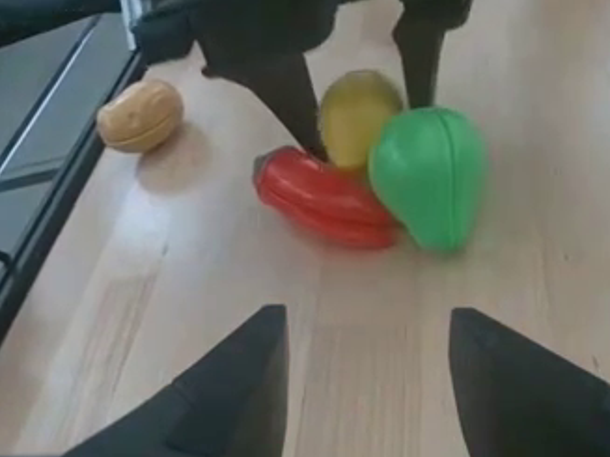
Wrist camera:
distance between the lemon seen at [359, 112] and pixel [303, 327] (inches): 4.0
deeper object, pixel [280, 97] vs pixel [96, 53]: pixel [96, 53]
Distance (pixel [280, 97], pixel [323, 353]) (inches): 4.8
